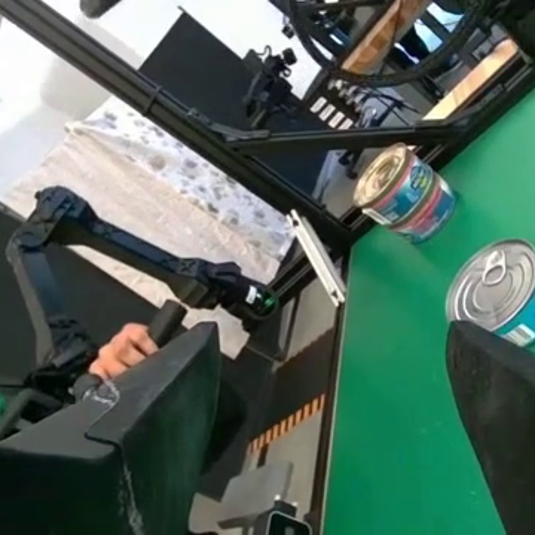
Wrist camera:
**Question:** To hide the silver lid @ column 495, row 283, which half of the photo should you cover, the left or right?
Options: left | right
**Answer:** right

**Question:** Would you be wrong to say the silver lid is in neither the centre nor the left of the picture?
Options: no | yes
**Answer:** no

